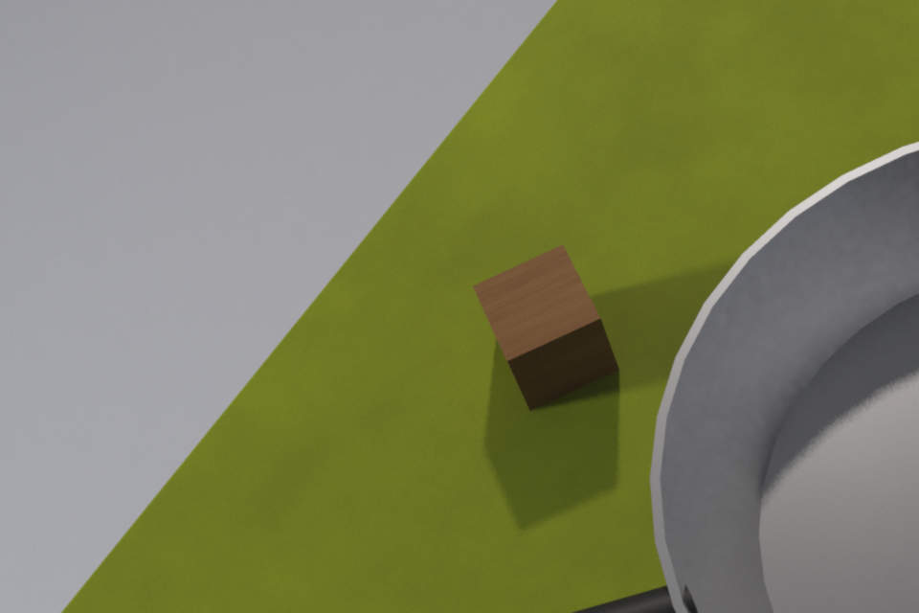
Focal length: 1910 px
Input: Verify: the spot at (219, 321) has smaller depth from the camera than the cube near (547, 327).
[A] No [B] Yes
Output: A
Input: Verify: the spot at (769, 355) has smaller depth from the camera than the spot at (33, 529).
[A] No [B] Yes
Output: B
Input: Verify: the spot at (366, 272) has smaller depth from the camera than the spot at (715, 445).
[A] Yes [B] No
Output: B
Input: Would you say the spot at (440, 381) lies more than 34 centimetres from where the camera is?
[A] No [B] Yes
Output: B
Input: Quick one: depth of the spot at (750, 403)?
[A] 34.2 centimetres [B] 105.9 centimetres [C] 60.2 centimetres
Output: C
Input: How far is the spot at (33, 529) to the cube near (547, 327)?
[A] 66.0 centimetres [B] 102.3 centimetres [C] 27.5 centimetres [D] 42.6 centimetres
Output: B
